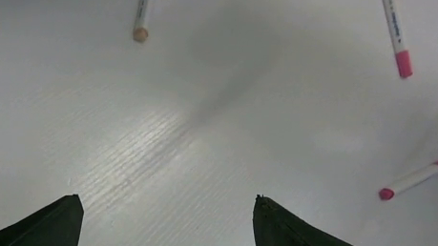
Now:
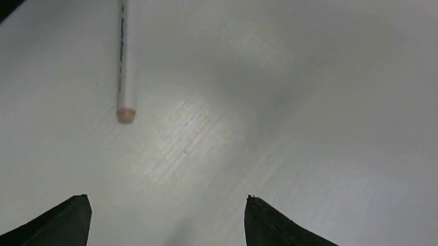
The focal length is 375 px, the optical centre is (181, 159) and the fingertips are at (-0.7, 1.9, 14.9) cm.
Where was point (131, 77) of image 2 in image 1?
[150, 9]
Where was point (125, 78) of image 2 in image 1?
[146, 8]
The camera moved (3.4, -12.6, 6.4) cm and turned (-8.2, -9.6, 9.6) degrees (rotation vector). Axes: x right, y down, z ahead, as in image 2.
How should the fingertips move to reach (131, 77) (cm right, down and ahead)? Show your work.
Match in image 1: (150, 9)
Lens distortion: small
Without the rotation = (150, 9) rotated by (8.2, 9.6, -9.6) degrees = (182, -54)
Parallax in y = -54 - 77 = -131 px
Pixels from centre = -54 - 159 = -213 px
Depth = (focal length * move down - pixels from centre * move ahead) / parallax = (375 * (-12.6) - (-213) * 6.4) / (-131) = (-4725 - (-1363.2)) / (-131) = -3361.8 / (-131) = 25.7 cm
Right of the camera = (x - centre x) * depth / focal length = (131 - 181) * 25.7 / 375 = -3.4 cm
Down from the camera = (y - centre y) * depth / focal length = (77 - 159) * 25.7 / 375 = -5.6 cm
From the fingertips = (right, down, depth) - fingertips = (-3.4, -5.6, 25.7) - (-0.7, 1.9, 14.9) = (-2.7, -7.5, 10.8) cm
Between the fingers? no
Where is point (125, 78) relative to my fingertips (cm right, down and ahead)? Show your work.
Match in image 1: (146, 8)
Lens distortion: small
Without the rotation = (146, 8) rotated by (8.2, 9.6, -9.6) degrees = (178, -54)
Parallax in y = -54 - 78 = -132 px
Pixels from centre = -54 - 159 = -213 px
Depth = (focal length * move down - pixels from centre * move ahead) / parallax = (375 * (-12.6) - (-213) * 6.4) / (-132) = (-4725 - (-1363.2)) / (-132) = -3361.8 / (-132) = 25.5 cm
Right of the camera = (x - centre x) * depth / focal length = (125 - 181) * 25.5 / 375 = -3.8 cm
Down from the camera = (y - centre y) * depth / focal length = (78 - 159) * 25.5 / 375 = -5.5 cm
From the fingertips = (right, down, depth) - fingertips = (-3.8, -5.5, 25.5) - (-0.7, 1.9, 14.9) = (-3.1, -7.4, 10.6) cm
Between the fingers? no
